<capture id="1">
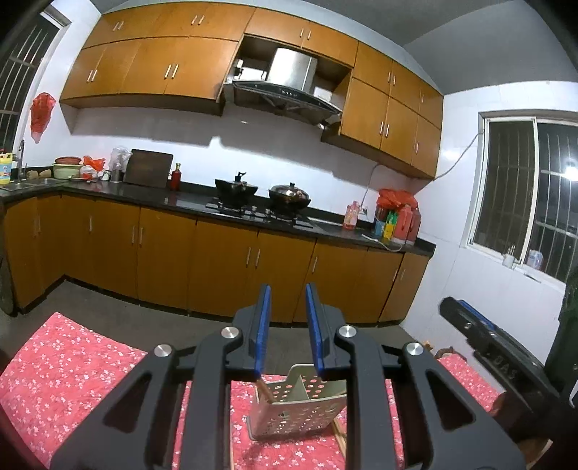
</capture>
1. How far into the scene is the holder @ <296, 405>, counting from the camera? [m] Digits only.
0.21
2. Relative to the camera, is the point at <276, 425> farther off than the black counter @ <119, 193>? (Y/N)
N
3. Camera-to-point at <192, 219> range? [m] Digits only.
1.20
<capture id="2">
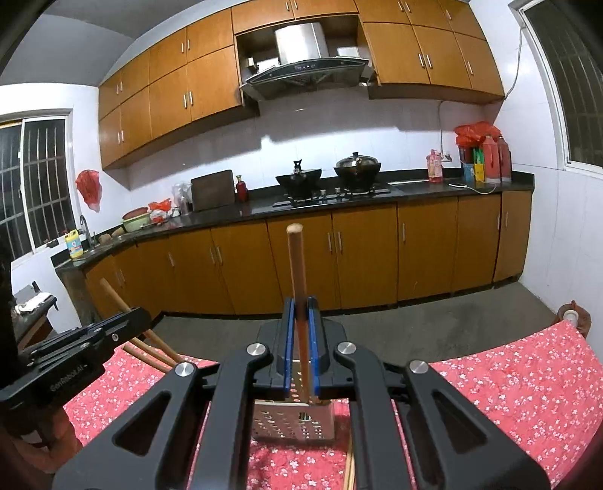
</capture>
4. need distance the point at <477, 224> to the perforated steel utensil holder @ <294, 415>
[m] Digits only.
1.51
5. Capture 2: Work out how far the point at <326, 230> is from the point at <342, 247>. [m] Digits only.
0.13
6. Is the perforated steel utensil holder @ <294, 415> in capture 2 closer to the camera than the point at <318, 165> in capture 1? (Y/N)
Y
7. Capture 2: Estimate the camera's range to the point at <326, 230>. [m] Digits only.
1.30
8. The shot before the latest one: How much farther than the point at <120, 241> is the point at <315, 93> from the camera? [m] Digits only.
0.57
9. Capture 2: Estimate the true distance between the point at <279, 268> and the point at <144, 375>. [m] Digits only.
1.08
